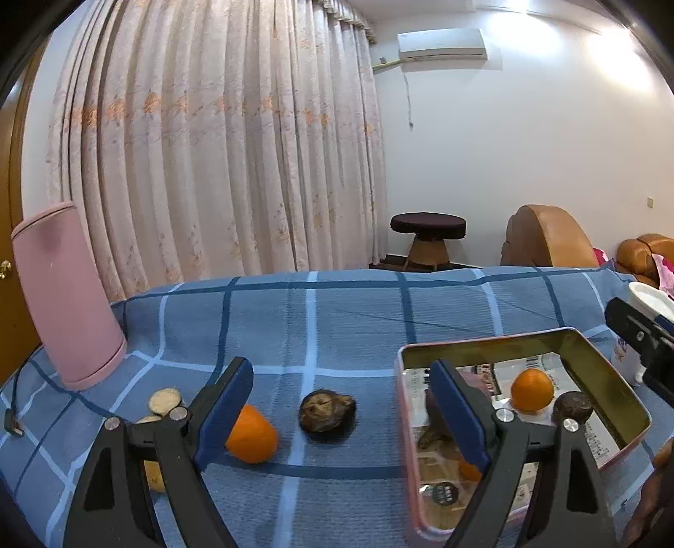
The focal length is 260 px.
How far is the dark withered fruit near (327,415) to point (343,194)? Use mm. Answer in JSON.
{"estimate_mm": 1910}
What's the depth of the dark withered fruit near (327,415) in this frame? Use mm. Answer in JSON.
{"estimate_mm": 171}
Point (202,373) or point (262,496), farther from camera? Answer in JSON.
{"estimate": "point (202,373)"}
